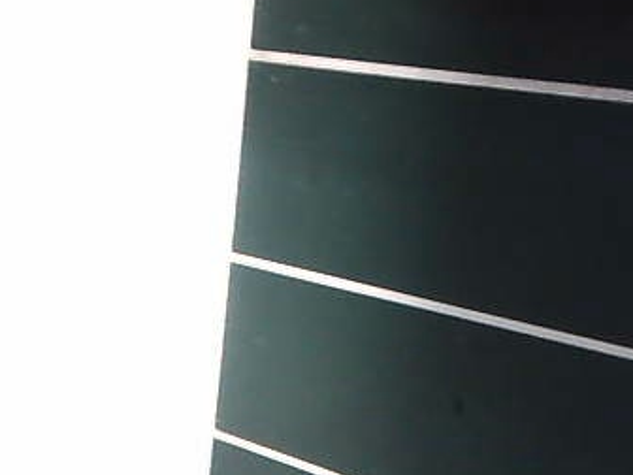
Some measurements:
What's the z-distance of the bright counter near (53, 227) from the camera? Around 32.3 centimeters
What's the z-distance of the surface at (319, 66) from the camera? Around 31.0 centimeters
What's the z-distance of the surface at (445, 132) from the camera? Around 29.3 centimeters
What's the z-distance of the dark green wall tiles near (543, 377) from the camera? Around 28.9 centimeters
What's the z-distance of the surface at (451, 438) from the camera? Around 30.4 centimeters
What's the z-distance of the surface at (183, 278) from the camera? Around 33.3 centimeters
